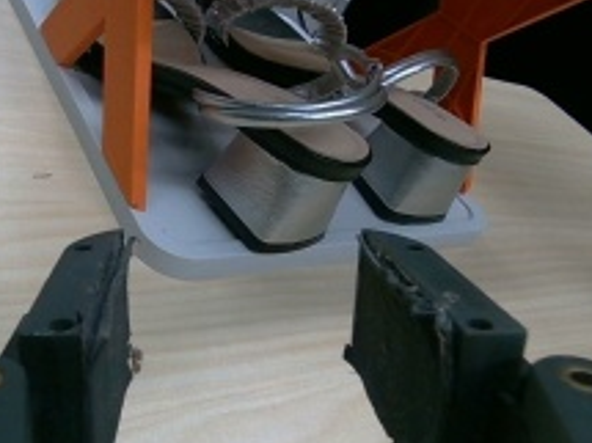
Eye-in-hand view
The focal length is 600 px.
From where this photo was taken, how far away is the spot at pixel (251, 414)?
21.3 cm
Find which of the spot at pixel (50, 240) and the spot at pixel (108, 381) lies farther from the camera.
the spot at pixel (50, 240)
Give the depth of the spot at pixel (298, 298) relative to the camera.
27.2 cm
How distant is the spot at pixel (298, 298) from the spot at pixel (546, 119)?
48.3 cm
How do the spot at pixel (205, 405) and the spot at pixel (571, 158) compare, which is closer to the camera?
the spot at pixel (205, 405)
depth from camera for the spot at pixel (546, 119)
66.2 cm
